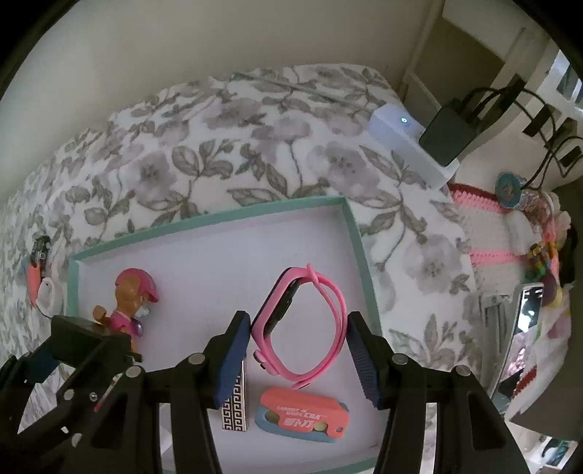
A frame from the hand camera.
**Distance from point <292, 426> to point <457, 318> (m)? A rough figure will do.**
~0.18 metres

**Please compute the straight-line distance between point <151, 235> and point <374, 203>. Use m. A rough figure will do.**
~0.21 metres

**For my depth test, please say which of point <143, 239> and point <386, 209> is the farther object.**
point <386, 209>

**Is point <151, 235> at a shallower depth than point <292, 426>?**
nope

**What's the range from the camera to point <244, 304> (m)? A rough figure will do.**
~0.18 metres

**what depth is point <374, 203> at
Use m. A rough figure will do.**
~0.20 metres

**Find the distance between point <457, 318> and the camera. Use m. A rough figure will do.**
~0.18 metres

